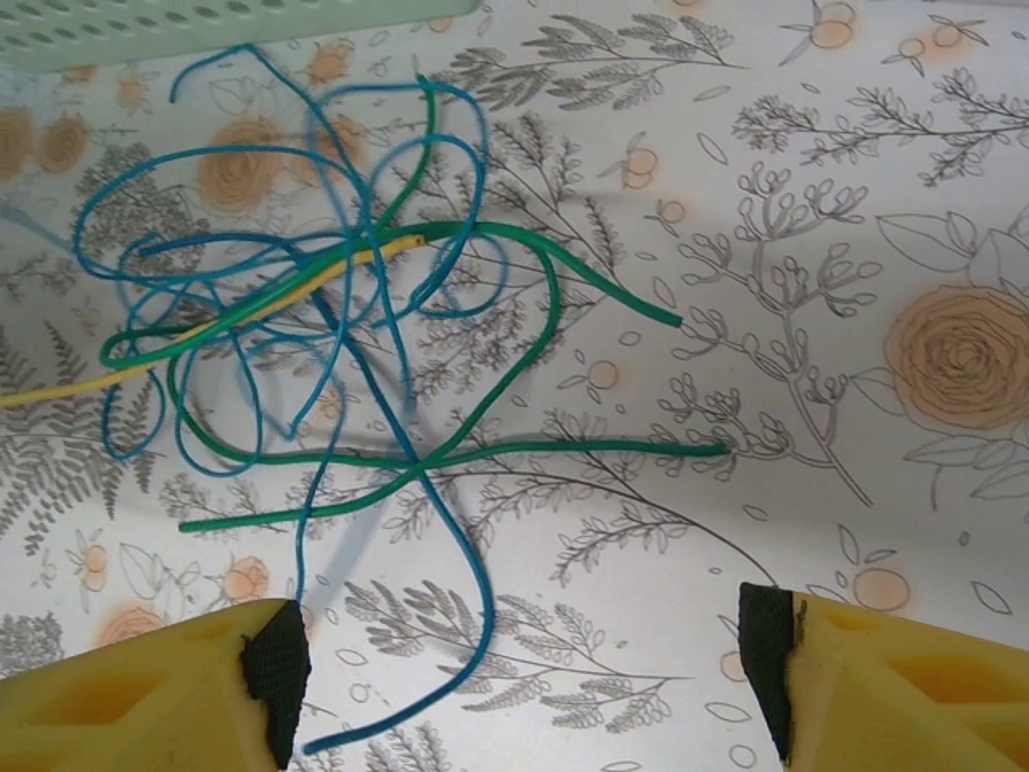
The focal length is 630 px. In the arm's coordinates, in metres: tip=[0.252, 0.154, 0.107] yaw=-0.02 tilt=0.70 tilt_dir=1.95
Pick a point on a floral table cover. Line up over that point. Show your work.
Floral table cover: pixel (795, 172)
Going straight down, the gripper lands at: (627, 567)
Gap right in the picture ≈ 0.056 m
Gap up in the picture ≈ 0.113 m
Picture right, in the arm's axes = (cos(yaw), sin(yaw)) = (cos(-0.02), sin(-0.02)) = (1.000, -0.020)
Picture up, in the arm's axes = (-sin(yaw), cos(yaw)) = (0.020, 1.000)
Move = gap right × picture right + gap up × picture up = 0.056 × (1.000, -0.020) + 0.113 × (0.020, 1.000) = (0.058, 0.112) m
Goal = tip + move = (0.252, 0.154) + (0.058, 0.112) = (0.310, 0.266) m
Length of the move = √(0.058² + 0.112²) = 0.126 m
Already lined up (within 0.02 m)? 0.126 ≥ 0.02, so no
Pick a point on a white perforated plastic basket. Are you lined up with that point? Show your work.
White perforated plastic basket: pixel (44, 32)
Going straight down, the gripper lands at: (627, 567)
Gap right in the picture ≈ -0.225 m
Gap up in the picture ≈ 0.216 m
Picture right, in the arm's axes = (cos(yaw), sin(yaw)) = (cos(-0.02), sin(-0.02)) = (1.000, -0.020)
Picture up, in the arm's axes = (-sin(yaw), cos(yaw)) = (0.020, 1.000)
Move = gap right × picture right + gap up × picture up = -0.225 × (1.000, -0.020) + 0.216 × (0.020, 1.000) = (-0.221, 0.221) m
Goal = tip + move = (0.252, 0.154) + (-0.221, 0.221) = (0.031, 0.375) m
Length of the move = √((-0.221)² + 0.221²) = 0.313 m
Lined up (within 0.02 m)? 0.313 ≥ 0.02, so no
